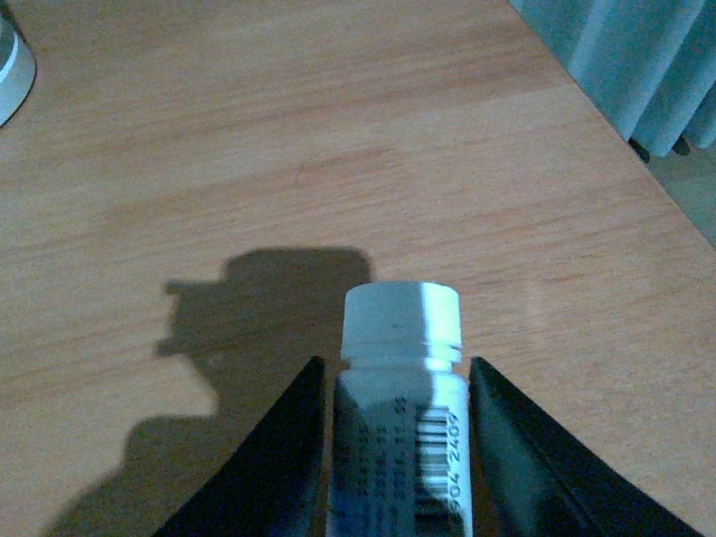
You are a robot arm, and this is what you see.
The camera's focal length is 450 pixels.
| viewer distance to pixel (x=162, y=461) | 112 millimetres |
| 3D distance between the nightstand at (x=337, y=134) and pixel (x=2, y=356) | 132 millimetres |
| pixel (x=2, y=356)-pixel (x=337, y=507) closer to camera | pixel (x=337, y=507) |
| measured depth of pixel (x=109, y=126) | 184 millimetres |
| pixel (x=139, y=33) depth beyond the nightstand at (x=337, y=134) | 48 millimetres |
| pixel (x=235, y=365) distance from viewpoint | 125 millimetres |
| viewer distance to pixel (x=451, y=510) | 75 millimetres |
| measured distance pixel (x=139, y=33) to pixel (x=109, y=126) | 71 millimetres |
